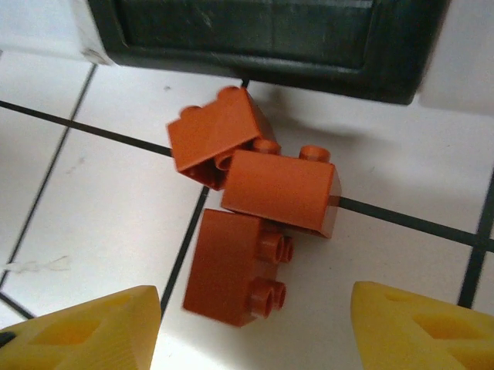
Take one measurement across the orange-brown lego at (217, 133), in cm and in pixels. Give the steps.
Physical span ≈ 3.4 cm
Edge pixels: (178, 171), (252, 101)
Span in the image = sqrt((252 - 178)^2 + (171 - 101)^2) = 102 px
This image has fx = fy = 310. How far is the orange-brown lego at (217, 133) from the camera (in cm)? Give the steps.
Depth = focal length * physical span / span in the image = 310 * 3.4 / 102 = 10.3 cm
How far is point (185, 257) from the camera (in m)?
0.129
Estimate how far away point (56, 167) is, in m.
0.169
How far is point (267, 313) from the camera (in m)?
0.090
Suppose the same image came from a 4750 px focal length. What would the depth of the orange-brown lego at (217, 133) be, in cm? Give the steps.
Depth = focal length * physical span / span in the image = 4750 * 3.4 / 102 = 158.3 cm
